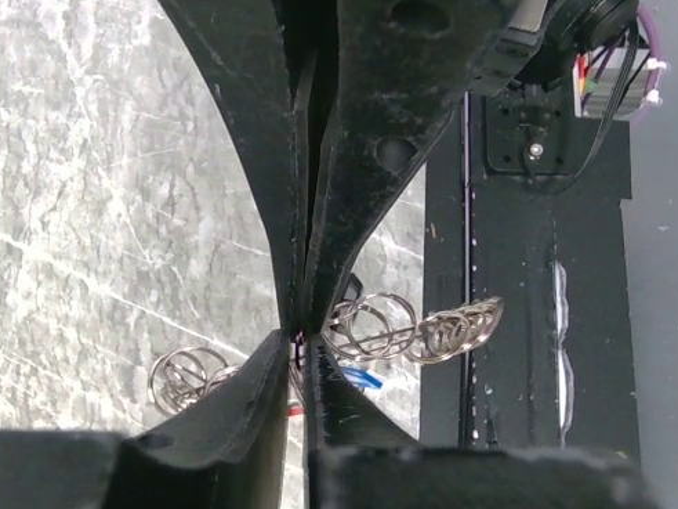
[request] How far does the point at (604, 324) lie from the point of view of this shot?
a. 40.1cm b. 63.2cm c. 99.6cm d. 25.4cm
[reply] a
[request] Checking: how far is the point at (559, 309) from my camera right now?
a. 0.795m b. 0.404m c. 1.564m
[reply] b
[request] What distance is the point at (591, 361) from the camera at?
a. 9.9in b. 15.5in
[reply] b
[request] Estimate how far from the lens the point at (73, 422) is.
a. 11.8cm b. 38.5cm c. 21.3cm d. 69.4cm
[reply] b
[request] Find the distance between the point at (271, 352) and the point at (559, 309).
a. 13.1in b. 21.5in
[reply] a
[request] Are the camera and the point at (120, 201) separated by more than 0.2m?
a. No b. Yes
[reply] b
